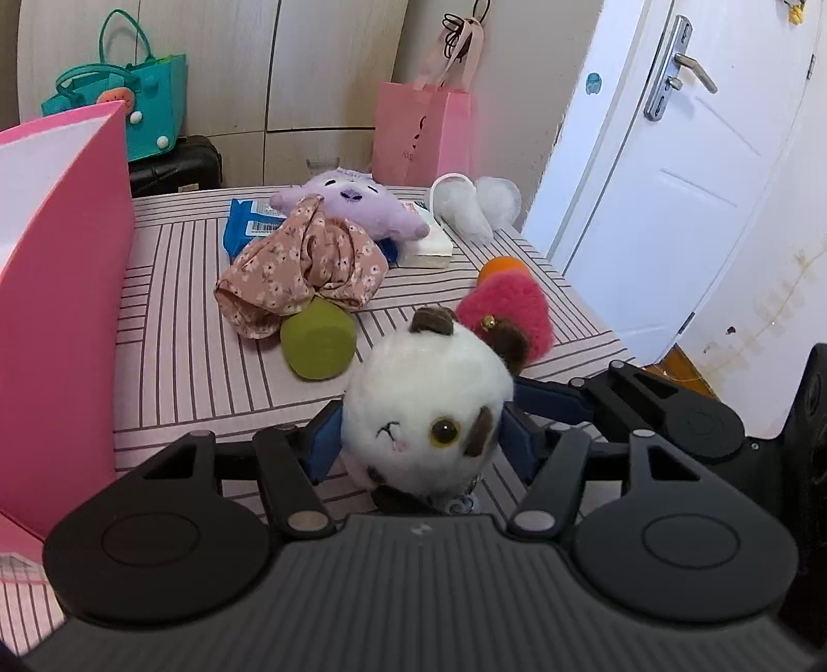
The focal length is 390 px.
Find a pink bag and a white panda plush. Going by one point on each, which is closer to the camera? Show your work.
Pink bag: pixel (423, 138), depth ≈ 72.2 cm
White panda plush: pixel (426, 397), depth ≈ 13.1 cm
Compare the depths: 13.1 < 72.2
Answer: white panda plush
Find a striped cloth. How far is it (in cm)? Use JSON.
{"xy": [185, 371], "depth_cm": 18.0}
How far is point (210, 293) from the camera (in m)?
0.23
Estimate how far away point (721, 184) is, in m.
0.72
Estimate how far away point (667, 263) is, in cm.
86.1
